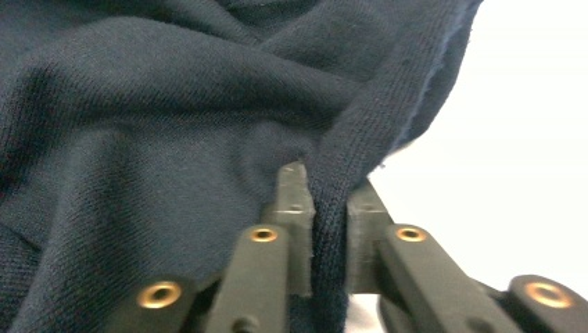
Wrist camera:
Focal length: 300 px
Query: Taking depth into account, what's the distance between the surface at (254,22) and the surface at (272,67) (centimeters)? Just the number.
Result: 5.6
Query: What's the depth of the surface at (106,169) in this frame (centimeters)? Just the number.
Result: 11.0
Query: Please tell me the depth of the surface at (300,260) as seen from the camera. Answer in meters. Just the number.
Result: 0.077
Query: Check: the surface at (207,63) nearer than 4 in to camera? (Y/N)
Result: N.
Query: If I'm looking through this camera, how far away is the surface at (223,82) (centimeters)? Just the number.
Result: 12.3
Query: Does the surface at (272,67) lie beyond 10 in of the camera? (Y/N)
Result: N.
